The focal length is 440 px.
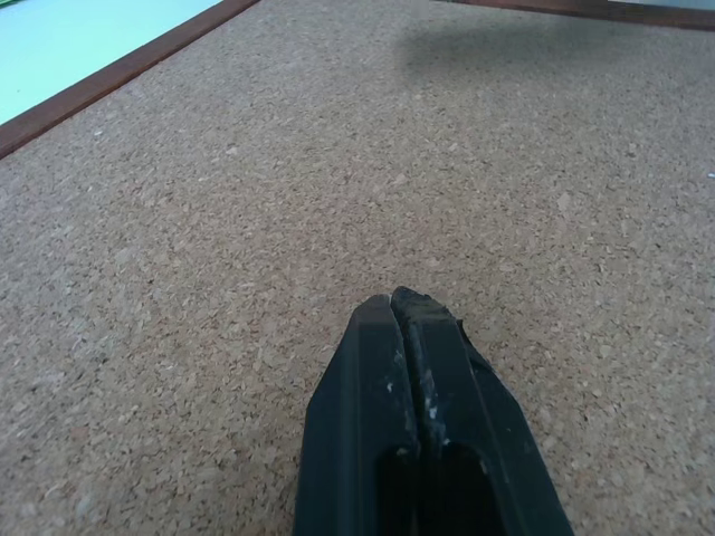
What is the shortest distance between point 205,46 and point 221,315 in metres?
0.168

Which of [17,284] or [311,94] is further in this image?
[311,94]

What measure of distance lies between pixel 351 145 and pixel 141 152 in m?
0.078

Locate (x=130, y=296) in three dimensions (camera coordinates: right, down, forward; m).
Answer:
(-0.061, 0.006, 0.117)

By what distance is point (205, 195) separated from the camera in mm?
141

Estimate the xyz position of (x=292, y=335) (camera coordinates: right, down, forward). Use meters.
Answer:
(-0.016, 0.015, 0.107)

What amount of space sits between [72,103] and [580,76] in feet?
0.706

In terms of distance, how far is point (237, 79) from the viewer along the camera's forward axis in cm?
19.0

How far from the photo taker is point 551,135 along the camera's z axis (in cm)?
15.2

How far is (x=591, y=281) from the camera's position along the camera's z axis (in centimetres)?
11.2

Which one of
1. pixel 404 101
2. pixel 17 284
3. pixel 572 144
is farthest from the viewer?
pixel 404 101

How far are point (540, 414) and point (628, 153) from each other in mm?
102

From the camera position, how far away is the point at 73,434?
9.4 centimetres

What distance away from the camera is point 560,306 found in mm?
108

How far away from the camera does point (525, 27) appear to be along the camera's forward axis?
0.684 ft

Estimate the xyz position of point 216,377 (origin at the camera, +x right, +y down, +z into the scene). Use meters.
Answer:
(-0.032, 0.024, 0.101)

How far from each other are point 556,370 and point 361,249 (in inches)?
2.28

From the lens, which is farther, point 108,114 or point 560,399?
point 108,114

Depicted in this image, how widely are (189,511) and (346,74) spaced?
6.71 inches

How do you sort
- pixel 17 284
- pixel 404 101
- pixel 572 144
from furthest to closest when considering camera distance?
pixel 404 101 → pixel 572 144 → pixel 17 284

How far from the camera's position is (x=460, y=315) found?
0.108 m

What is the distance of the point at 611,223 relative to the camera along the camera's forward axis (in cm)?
12.4

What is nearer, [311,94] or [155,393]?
[155,393]
